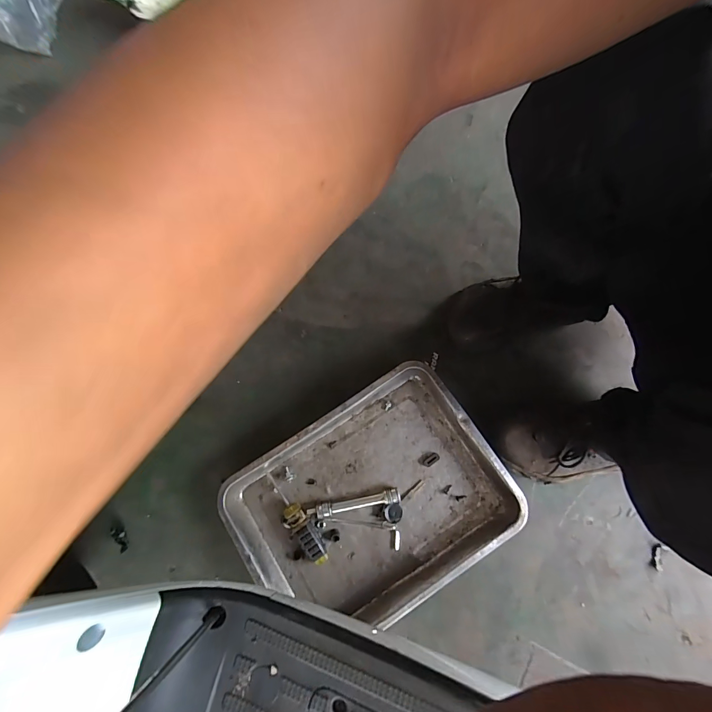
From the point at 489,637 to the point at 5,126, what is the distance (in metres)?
1.304

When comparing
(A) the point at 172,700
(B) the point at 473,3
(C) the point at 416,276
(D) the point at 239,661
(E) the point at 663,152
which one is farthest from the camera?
(C) the point at 416,276

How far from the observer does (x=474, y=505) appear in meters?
0.560

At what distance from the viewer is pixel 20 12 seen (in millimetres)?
731

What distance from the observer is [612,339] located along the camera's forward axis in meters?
0.619

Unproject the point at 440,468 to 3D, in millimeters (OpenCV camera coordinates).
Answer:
(136, 181, 572)

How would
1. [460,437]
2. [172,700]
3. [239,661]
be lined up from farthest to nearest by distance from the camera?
[460,437], [239,661], [172,700]

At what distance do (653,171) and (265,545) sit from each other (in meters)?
0.621

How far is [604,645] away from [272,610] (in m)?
0.539

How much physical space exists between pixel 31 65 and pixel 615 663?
1552 mm

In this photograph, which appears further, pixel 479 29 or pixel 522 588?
pixel 522 588

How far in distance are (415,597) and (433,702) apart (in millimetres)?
265

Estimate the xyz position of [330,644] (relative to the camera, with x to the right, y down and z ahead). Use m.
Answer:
(-0.020, 0.220, 0.272)

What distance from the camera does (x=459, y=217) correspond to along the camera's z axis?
25.61 inches

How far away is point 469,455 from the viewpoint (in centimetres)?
58.3

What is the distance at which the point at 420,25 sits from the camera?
0.400ft

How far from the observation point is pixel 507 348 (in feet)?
2.086

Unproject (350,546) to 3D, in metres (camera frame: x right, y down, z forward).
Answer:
(-0.008, 0.298, 0.557)

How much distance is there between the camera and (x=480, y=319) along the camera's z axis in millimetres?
565

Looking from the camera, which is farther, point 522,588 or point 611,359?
point 611,359

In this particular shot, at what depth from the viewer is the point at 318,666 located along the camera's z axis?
268mm

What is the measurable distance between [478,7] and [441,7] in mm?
13

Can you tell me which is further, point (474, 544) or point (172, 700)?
point (474, 544)
